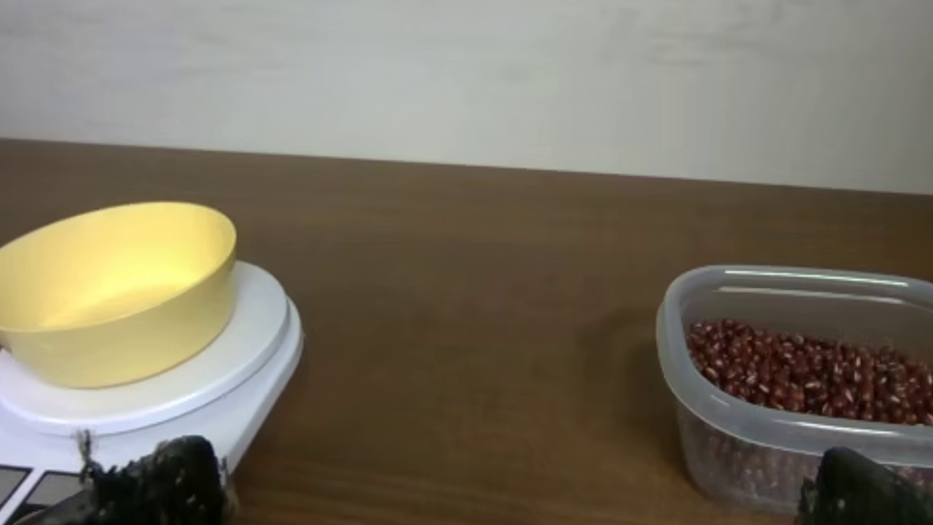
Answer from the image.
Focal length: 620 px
Query: Which side of centre would the yellow bowl near (100,296) appear on in a copy of this photo wrongly mirrored left-to-right once, left or right?
A. left
B. right
Result: B.
Query: Pulling the yellow bowl near (100,296) to centre it in the picture: is the trailing edge its left or right side?
A. left
B. right
Result: A.
